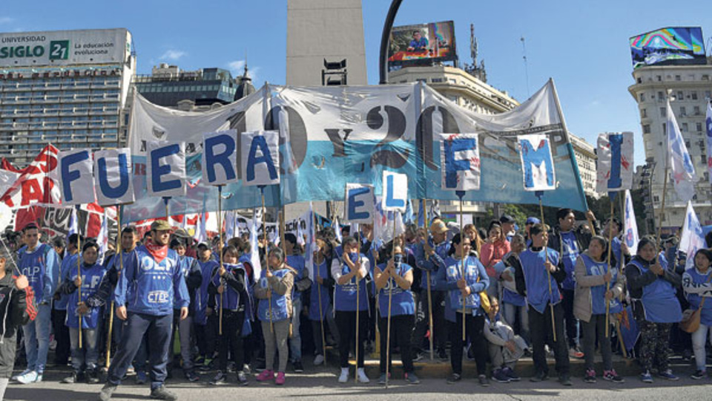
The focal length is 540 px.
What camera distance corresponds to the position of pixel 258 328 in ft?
26.8

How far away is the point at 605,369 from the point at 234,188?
6151 mm

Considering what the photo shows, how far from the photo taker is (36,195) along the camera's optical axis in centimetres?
1165

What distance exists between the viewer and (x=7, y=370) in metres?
4.70

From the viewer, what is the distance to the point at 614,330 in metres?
8.05

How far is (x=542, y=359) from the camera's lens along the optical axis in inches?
262

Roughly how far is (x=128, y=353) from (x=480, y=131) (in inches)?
244

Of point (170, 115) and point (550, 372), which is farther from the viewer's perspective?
point (170, 115)

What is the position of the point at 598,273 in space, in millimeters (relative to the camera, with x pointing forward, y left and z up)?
(6648, -2985, -901)

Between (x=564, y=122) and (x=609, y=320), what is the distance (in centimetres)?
353

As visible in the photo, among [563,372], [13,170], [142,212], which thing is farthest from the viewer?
[13,170]

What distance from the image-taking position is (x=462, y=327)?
6.52 meters

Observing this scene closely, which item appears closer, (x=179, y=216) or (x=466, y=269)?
(x=466, y=269)

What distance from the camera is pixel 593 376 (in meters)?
6.55

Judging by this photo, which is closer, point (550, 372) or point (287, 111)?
point (550, 372)

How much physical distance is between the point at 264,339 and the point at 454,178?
339 cm

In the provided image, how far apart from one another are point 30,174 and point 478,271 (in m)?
10.1

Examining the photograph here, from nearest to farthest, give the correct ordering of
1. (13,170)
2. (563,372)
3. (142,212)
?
(563,372)
(142,212)
(13,170)

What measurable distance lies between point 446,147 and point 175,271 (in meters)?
3.77

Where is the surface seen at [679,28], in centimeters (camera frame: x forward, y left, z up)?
(7081, -4251, 2254)

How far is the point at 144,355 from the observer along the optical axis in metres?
7.00

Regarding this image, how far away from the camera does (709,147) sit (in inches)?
309

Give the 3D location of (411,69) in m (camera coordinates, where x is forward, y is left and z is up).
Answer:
(73.44, -7.52, 17.82)
